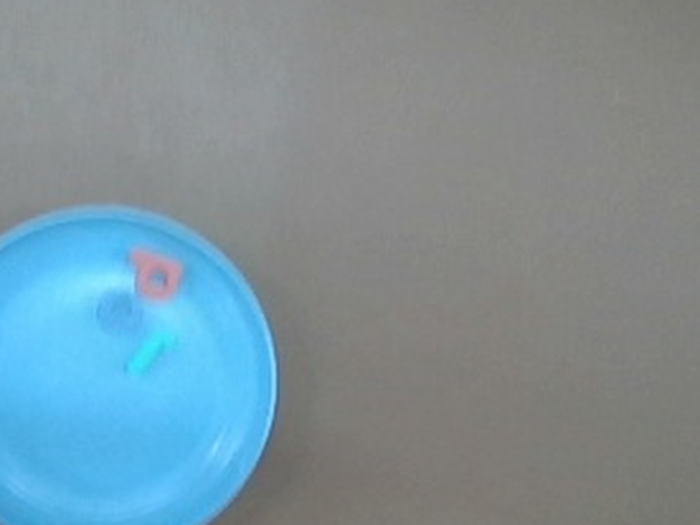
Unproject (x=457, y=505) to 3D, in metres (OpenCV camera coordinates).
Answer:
(0.065, 0.151, 0.618)

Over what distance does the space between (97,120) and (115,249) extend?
75mm

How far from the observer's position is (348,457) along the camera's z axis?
23.60 inches

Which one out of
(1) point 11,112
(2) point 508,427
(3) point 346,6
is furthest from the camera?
(2) point 508,427

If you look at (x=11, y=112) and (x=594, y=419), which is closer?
(x=11, y=112)

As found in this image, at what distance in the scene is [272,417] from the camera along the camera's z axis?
1.833ft

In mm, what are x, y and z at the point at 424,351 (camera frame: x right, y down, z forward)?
(44, 54, 608)

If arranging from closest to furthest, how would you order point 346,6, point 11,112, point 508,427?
point 11,112
point 346,6
point 508,427

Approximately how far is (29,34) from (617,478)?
0.45 m

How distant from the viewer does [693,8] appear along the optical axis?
24.95 inches

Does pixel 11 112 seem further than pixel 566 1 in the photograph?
No

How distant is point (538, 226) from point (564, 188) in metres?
0.03

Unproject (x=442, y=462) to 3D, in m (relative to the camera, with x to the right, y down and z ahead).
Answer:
(0.055, 0.123, 0.614)

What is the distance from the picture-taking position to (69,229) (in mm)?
537

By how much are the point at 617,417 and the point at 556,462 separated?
0.157 feet

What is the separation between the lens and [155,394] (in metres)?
0.56

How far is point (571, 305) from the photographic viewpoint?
0.63 metres

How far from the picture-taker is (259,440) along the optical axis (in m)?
0.56

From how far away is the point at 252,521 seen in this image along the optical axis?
0.59m

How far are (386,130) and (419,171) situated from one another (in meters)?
0.03

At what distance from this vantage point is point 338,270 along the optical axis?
592mm

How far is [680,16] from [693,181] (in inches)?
3.92

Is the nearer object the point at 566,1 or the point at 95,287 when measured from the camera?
the point at 95,287
